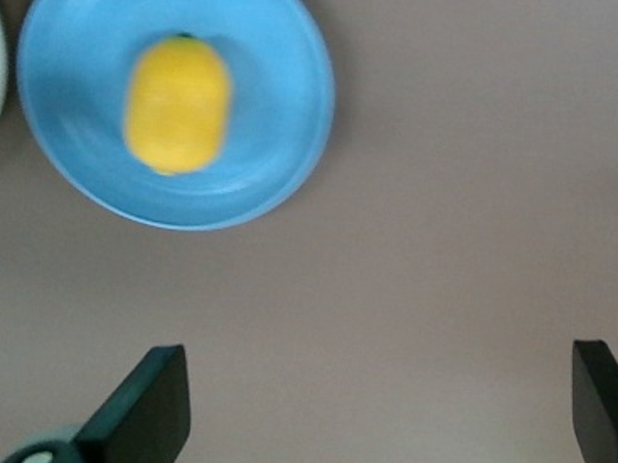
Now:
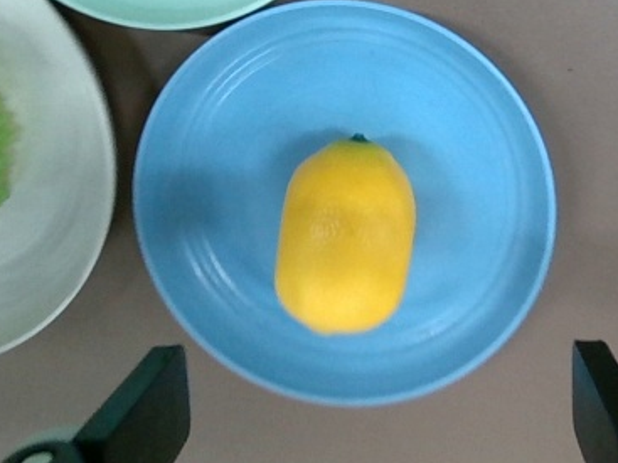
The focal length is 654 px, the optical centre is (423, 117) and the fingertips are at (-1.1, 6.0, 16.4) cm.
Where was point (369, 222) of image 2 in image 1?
[190, 92]
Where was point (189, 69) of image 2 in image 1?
out of view
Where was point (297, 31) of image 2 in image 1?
out of view
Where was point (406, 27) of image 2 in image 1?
out of view
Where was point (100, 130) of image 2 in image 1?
out of view
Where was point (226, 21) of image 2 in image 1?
out of view
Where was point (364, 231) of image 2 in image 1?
[187, 98]
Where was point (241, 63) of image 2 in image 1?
out of view
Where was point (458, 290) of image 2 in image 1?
[267, 148]
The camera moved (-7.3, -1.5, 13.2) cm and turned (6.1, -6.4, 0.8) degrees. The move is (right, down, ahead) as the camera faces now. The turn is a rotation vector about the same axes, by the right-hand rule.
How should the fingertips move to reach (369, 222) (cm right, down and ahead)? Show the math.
In image 1: (190, 92)
Lens distortion: small
Corrected for the turn = (190, 92) rotated by (-6.1, 6.4, -0.8) degrees = (269, 164)
Shift in x = 269 − 369 = -100 px
Pixels from centre = 269 − 423 = -154 px
Depth = (focal length × move right − pixels from centre × move ahead) ÷ shift = (654 × (-7.3) − (-154) × 13.2) ÷ (-100) = (-4774.2 − (-2032.8)) ÷ (-100) = -2741.4 ÷ (-100) = 27.4 cm
Right of the camera = (x − centre x) × depth ÷ focal length = (369 − 423) × 27.4 ÷ 654 = -2.3 cm
Down from the camera = (y − centre y) × depth ÷ focal length = (222 − 117) × 27.4 ÷ 654 = 4.4 cm
Offset = (right, down, depth) − fingertips = (-2.3, 4.4, 27.4) − (-1.1, 6.0, 16.4) = (-1.2, -1.6, 11.0) cm
Between the fingers? no
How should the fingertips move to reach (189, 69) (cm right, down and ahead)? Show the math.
In image 1: out of view, so can't triangulate
Depth ≈ 29.3 cm
Right of the camera = (x − centre x) × depth ÷ focal length = (189 − 423) × 29.3 ÷ 654 = -10.5 cm
Down from the camera = (y − centre y) × depth ÷ focal length = (69 − 117) × 29.3 ÷ 654 = -2.2 cm
Offset = (right, down, depth) − fingertips = (-10.5, -2.2, 29.3) − (-1.1, 6.0, 16.4) = (-9.4, -8.2, 12.9) cm
Between the fingers? no
